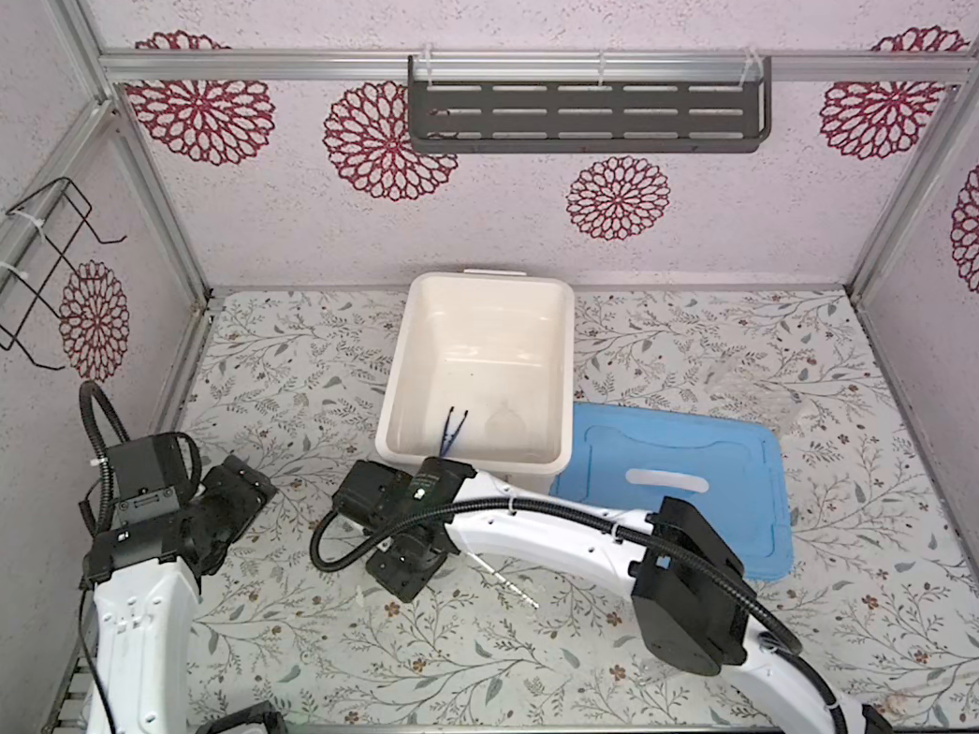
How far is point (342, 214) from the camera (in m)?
1.160
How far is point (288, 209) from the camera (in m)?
1.149
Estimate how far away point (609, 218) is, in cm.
118.2
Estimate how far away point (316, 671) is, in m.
0.834
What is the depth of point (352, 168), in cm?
110.0
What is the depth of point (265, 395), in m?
1.100
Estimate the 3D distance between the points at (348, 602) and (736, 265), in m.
0.873
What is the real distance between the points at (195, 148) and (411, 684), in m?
0.829
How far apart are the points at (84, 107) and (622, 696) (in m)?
1.029
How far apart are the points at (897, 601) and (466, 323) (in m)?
0.686
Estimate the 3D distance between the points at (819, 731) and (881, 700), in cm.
26.1
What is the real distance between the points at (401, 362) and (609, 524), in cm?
44.0
